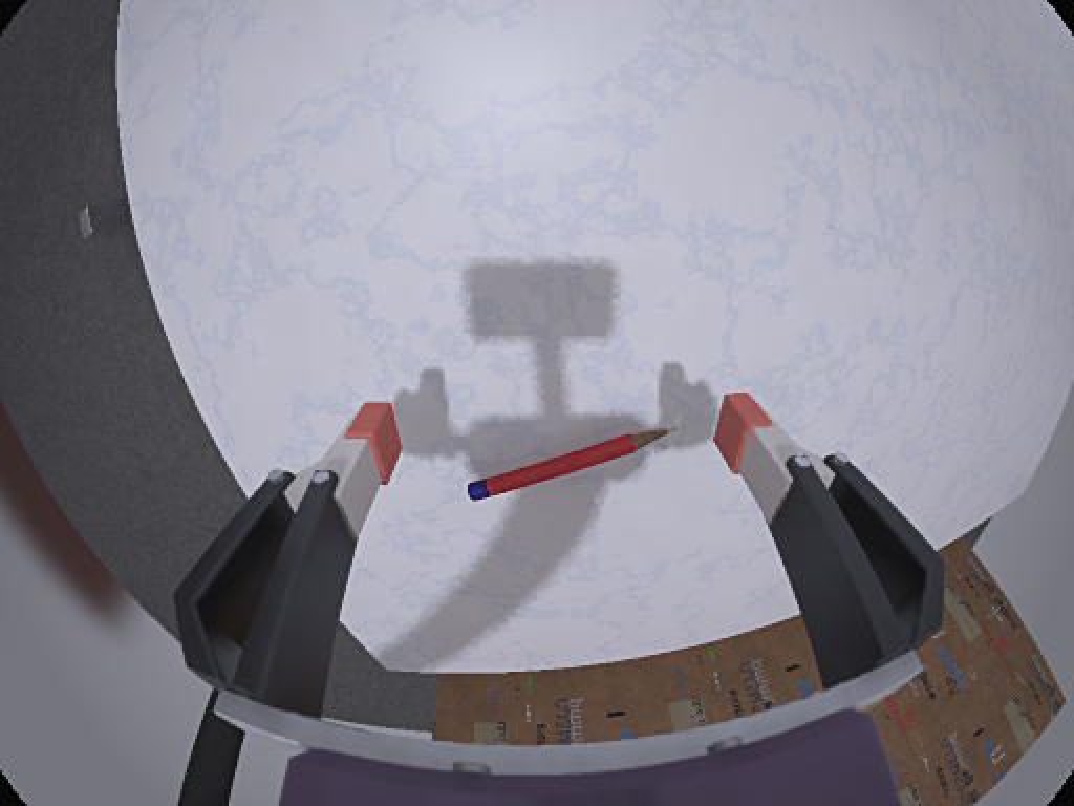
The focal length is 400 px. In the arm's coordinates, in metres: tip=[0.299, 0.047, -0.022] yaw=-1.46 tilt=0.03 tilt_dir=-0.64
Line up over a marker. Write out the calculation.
Marker: at (563, 464)
Spot straight below the gripper: (548, 337)
Error right in the picture ≈ 0.007 m
Error up in the picture ≈ -0.071 m
Picture right, in the arm's axes = (cos(yaw), sin(yaw)) = (cos(-1.46), sin(-1.46)) = (0.111, -0.994)
Picture up, in the arm's axes = (-sin(yaw), cos(yaw)) = (0.994, 0.111)
Move = error right × picture right + error up × picture up = 0.007 × (0.111, -0.994) + (-0.071) × (0.994, 0.111) = (-0.070, -0.015) m
Goal = tip + move = (0.299, 0.047) + (-0.070, -0.015) = (0.229, 0.032) m
Distance to move = √((-0.070)² + (-0.015)²) = 0.072 m
Already lined up (within 0.02 m)? 0.072 ≥ 0.02, so no
